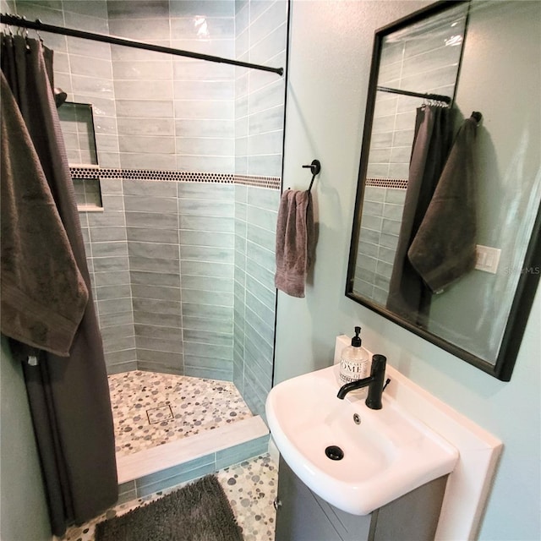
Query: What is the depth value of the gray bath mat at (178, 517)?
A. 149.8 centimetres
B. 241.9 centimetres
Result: A.
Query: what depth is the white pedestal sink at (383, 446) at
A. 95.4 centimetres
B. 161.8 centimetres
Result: A.
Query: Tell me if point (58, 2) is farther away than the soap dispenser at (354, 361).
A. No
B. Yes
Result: B.
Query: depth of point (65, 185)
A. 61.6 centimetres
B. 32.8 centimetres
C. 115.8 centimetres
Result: C.
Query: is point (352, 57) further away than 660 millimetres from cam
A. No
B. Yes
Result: B.
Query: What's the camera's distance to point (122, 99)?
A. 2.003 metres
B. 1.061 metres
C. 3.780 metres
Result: A.
